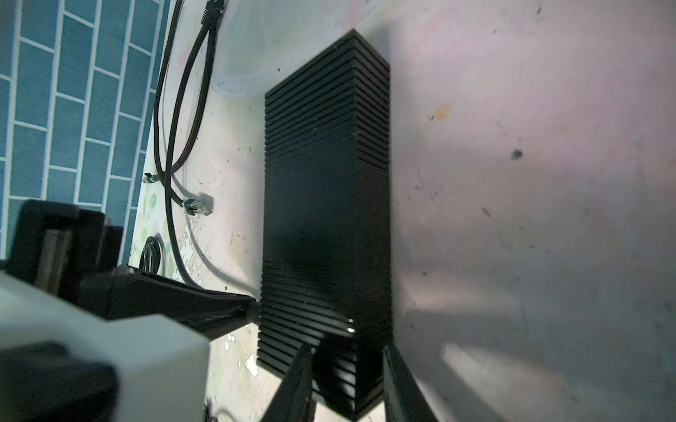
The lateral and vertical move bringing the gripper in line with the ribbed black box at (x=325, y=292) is 0.7 cm to the left and 1.6 cm up.
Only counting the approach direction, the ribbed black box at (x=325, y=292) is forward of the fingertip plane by 1.6 cm.
